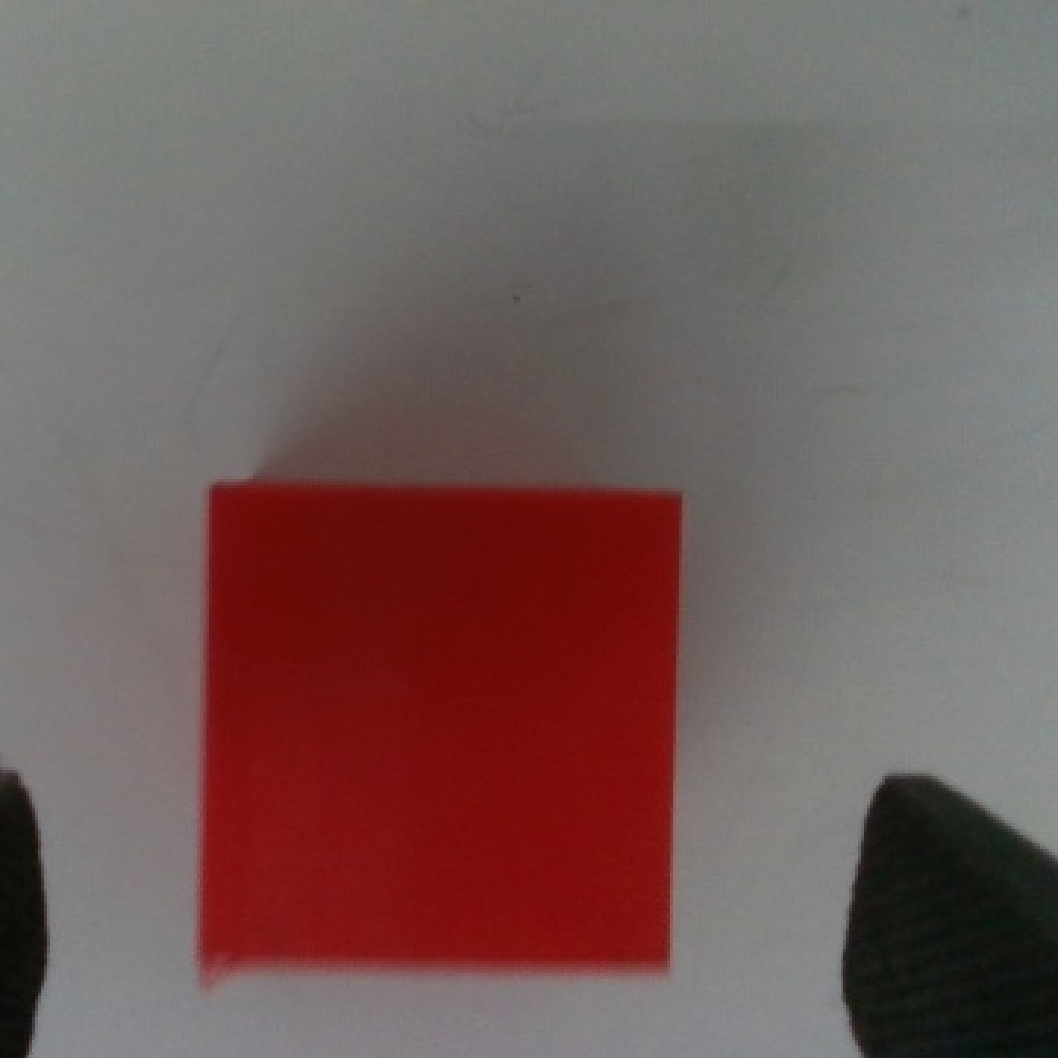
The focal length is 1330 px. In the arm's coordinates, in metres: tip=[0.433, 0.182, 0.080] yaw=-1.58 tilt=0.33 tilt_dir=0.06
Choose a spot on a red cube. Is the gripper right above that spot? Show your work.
Red cube: at (442, 730)
Spot straight below the gripper: (437, 810)
Gap right in the image ≈ 0.000 m
Gap up in the image ≈ 0.009 m
Image right, in the arm's axes = (cos(yaw), sin(yaw)) = (cos(-1.58), sin(-1.58)) = (-0.009, -1.000)
Image up, in the arm's axes = (-sin(yaw), cos(yaw)) = (1.000, -0.009)
Move = gap right × image right + gap up × image up = 0.000 × (-0.009, -1.000) + 0.009 × (1.000, -0.009) = (0.009, 0.000) m
Target = tip + move = (0.433, 0.182) + (0.009, 0.000) = (0.442, 0.182) m
Length of the move = √(0.009² + 0.000²) = 0.009 m
Lined up (within 0.02 m)? 0.009 < 0.02, so yes
